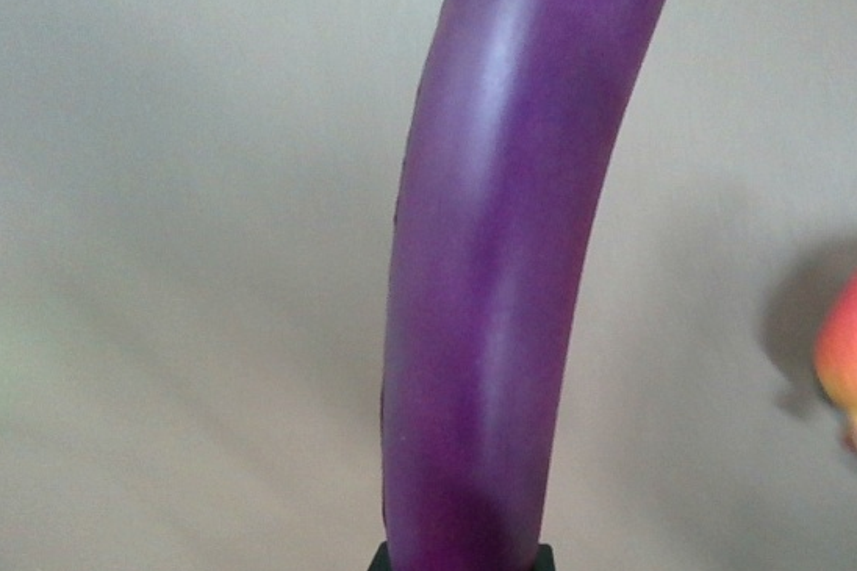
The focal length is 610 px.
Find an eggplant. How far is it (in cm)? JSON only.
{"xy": [530, 72], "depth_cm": 8.4}
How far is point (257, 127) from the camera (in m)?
0.310
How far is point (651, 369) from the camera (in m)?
0.288
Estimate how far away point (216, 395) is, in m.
0.346
